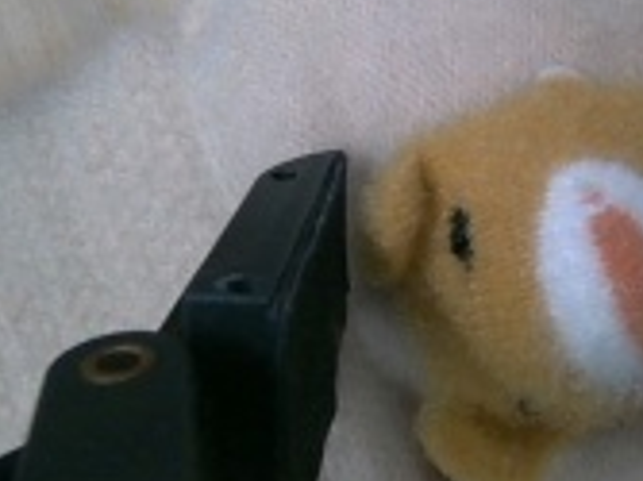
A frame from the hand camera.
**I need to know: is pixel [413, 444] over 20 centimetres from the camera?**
No.

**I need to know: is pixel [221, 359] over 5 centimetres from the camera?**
Yes.

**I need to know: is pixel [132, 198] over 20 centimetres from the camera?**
No.

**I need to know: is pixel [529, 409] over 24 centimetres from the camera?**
No.

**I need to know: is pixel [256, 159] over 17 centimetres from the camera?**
No.

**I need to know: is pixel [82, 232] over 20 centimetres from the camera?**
No.

